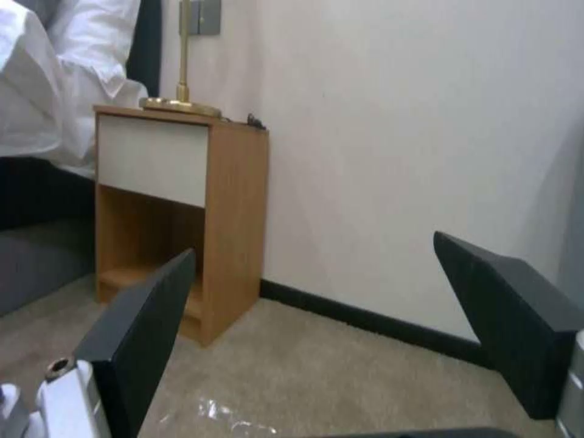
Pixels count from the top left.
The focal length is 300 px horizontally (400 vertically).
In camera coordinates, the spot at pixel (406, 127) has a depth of 85.5 cm.
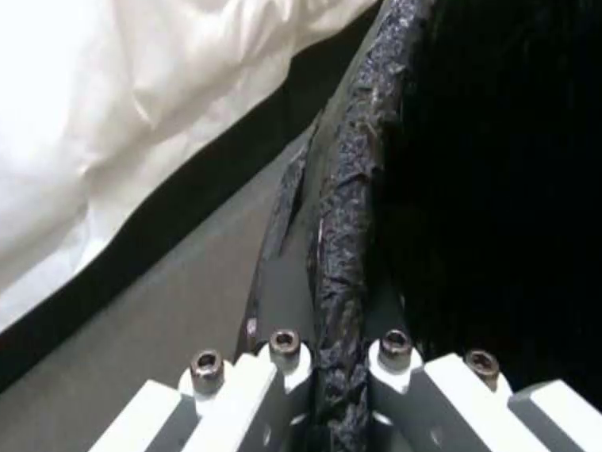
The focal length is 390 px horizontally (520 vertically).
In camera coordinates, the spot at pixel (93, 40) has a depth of 26.8 cm.
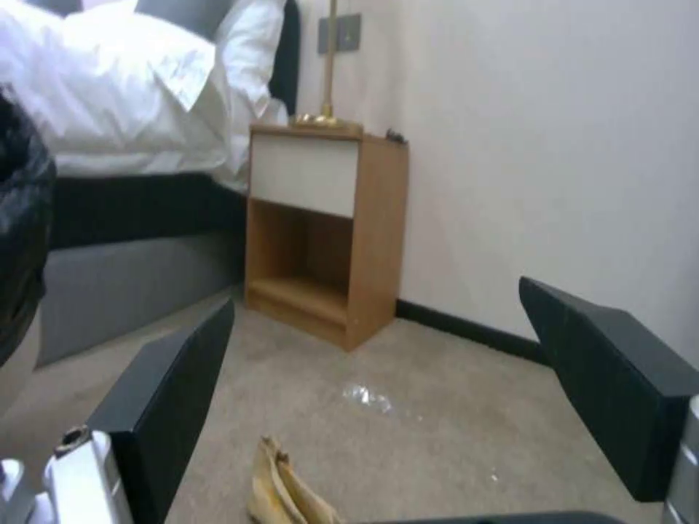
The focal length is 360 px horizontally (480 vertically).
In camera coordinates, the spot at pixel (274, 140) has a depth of 102.0 cm.
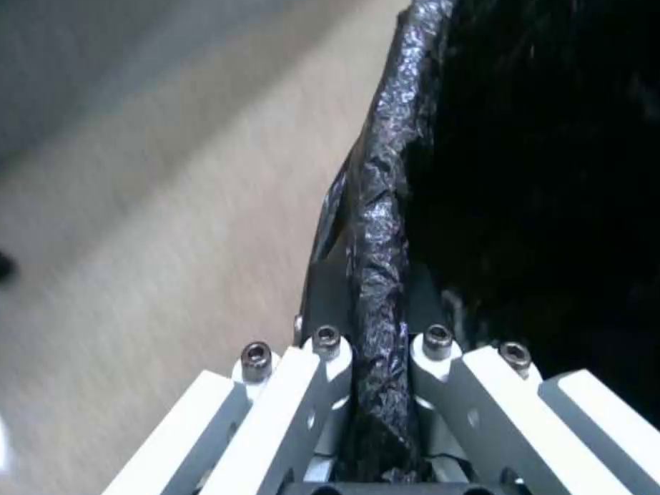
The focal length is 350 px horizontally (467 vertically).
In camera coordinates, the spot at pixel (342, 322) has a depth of 10.2 cm.
